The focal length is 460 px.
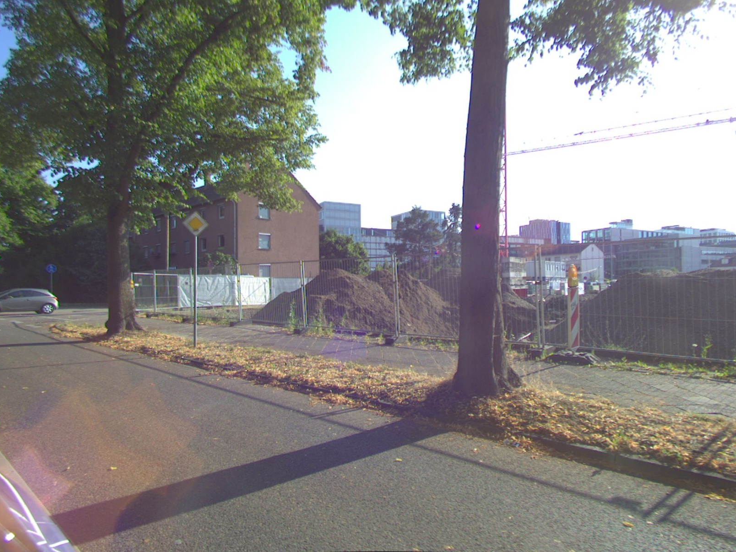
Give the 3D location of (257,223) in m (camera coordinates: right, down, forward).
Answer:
(-10.01, -4.64, 42.27)

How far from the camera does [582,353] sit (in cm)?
770

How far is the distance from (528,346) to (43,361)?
52.0ft

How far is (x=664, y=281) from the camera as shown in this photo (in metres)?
15.0

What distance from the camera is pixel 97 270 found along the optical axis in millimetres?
37927

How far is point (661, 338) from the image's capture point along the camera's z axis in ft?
43.5

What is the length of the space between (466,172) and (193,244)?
44925 millimetres

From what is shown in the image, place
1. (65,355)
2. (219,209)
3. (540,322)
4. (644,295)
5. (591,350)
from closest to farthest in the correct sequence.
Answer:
(591,350) < (65,355) < (644,295) < (540,322) < (219,209)

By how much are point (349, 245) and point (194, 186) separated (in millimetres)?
58245

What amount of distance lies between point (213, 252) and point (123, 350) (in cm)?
3372

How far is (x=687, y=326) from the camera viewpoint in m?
13.2

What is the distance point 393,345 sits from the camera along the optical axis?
401 inches

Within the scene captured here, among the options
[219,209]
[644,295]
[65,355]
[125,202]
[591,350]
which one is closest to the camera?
[591,350]

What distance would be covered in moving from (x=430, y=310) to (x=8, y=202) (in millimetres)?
40873

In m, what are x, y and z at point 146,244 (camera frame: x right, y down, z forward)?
(-25.51, -3.55, 54.05)

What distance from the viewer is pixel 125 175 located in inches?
476

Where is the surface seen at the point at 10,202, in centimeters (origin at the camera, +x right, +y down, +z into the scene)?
(-3203, -641, 4247)

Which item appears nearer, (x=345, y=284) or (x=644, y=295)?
(x=644, y=295)

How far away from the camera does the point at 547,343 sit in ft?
54.8

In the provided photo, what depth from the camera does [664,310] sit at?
45.9 feet

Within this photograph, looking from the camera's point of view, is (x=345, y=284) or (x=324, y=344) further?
(x=345, y=284)

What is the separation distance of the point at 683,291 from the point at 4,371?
57.4ft

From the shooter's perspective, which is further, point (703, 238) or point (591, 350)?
point (591, 350)
